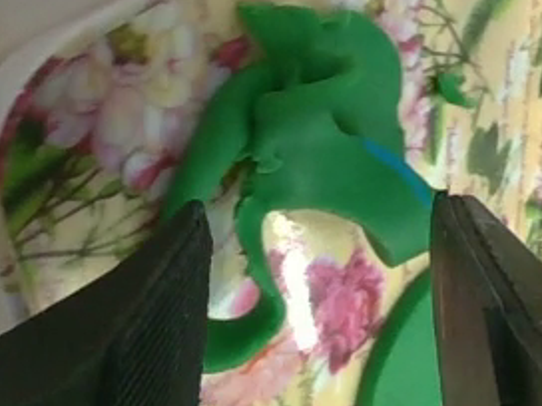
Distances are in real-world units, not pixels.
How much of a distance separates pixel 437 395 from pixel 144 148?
0.552 ft

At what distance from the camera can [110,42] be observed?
0.452ft

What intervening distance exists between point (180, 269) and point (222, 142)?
0.048m

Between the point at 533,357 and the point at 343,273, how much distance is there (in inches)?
5.30

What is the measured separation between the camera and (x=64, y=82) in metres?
0.134

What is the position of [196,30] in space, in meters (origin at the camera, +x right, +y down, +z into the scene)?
(-0.013, -0.030, 0.151)

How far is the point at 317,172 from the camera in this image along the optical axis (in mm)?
173

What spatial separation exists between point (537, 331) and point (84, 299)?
5.0cm

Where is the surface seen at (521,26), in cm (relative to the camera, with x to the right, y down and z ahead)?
(7.6, -5.3, 25.2)

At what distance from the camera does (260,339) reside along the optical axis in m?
0.174

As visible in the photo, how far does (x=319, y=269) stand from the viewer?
20.9 cm

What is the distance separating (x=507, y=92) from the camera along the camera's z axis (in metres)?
0.261

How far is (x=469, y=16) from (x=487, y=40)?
0.016 m

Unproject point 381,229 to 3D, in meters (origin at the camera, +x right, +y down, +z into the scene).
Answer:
(0.024, 0.006, 0.189)

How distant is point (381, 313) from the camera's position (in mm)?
243

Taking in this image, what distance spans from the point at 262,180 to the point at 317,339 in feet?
0.220

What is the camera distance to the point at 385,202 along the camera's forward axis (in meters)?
0.186

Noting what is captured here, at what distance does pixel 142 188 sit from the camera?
0.155 m
